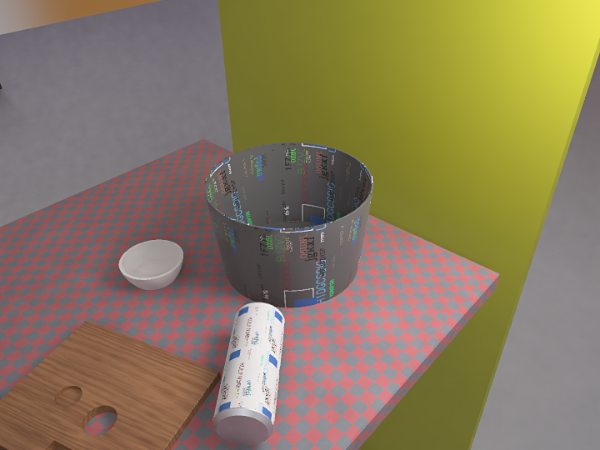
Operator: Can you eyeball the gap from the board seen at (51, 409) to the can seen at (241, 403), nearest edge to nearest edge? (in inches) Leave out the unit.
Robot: 0.5
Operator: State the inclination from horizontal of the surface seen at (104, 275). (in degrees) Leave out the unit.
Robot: 0
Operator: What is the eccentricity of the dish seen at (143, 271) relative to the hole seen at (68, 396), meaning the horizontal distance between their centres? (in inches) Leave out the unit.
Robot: 7.5
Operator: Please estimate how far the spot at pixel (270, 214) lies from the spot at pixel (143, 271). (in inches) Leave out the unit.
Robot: 7.4
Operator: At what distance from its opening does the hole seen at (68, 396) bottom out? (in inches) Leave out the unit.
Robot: 0.2
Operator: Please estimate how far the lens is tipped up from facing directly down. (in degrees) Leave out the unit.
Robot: 54
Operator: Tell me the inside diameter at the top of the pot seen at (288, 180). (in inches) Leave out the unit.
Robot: 7.6
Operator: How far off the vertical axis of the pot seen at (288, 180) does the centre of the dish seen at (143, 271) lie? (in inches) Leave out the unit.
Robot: 6.8
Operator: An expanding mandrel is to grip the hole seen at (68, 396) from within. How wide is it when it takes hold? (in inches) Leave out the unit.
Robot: 1.0
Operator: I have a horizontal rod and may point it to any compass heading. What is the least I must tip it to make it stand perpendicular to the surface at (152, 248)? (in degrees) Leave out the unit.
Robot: 19
